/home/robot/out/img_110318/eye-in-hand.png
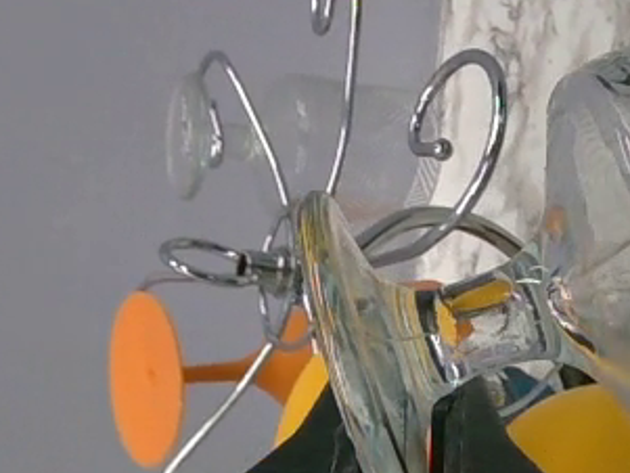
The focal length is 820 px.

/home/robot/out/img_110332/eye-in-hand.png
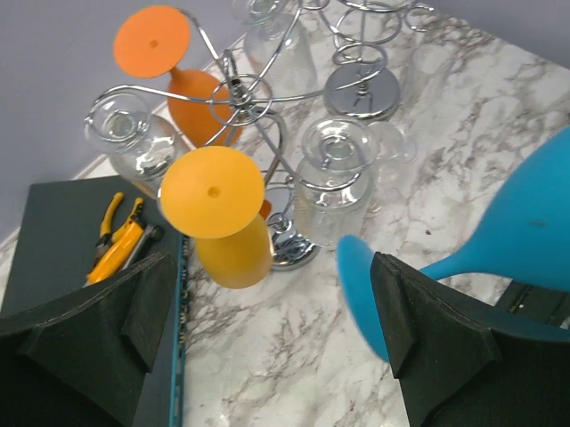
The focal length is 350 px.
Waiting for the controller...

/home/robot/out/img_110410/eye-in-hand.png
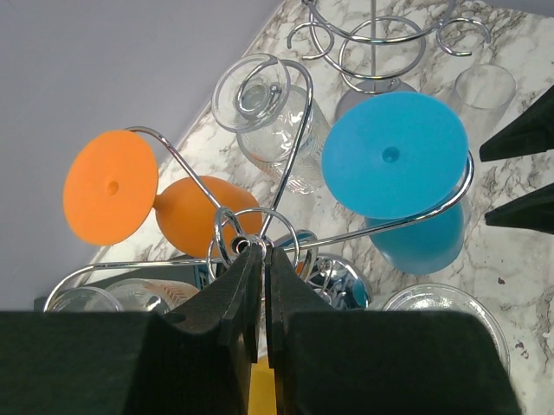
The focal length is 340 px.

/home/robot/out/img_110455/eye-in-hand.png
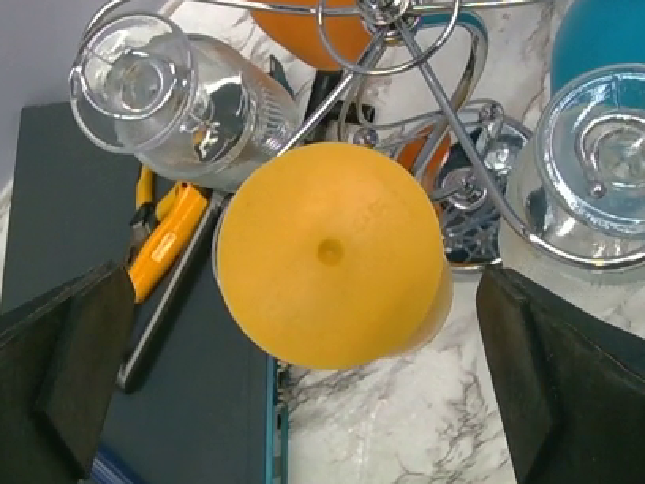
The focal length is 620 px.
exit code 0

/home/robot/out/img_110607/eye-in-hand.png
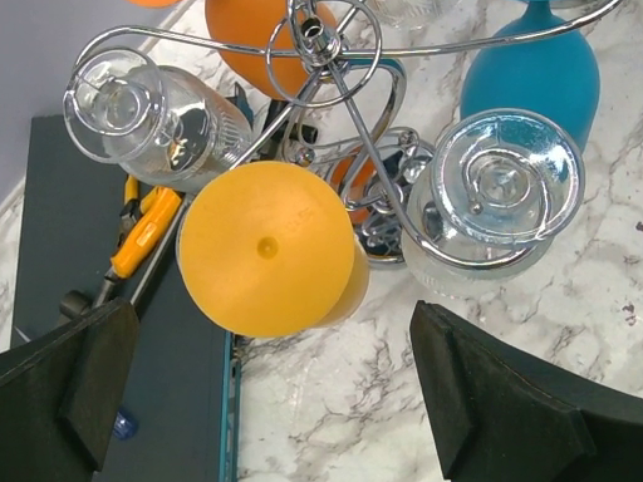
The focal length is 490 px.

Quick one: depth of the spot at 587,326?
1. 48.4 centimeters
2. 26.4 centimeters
1
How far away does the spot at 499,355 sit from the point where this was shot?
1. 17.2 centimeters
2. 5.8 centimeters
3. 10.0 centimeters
3
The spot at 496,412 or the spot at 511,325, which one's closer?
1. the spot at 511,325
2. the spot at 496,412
2
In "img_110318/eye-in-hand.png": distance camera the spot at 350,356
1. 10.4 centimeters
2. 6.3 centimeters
1
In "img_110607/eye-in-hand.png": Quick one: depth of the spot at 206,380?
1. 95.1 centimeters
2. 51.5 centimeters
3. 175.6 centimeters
2
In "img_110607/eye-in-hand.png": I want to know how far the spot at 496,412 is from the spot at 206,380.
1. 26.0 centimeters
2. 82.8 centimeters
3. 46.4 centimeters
3
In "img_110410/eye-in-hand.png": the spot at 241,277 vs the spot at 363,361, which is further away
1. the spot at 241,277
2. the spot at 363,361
1
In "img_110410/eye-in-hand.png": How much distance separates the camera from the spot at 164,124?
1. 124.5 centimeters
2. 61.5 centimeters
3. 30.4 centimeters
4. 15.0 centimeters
2
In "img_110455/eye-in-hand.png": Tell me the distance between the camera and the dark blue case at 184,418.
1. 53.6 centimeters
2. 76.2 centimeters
1
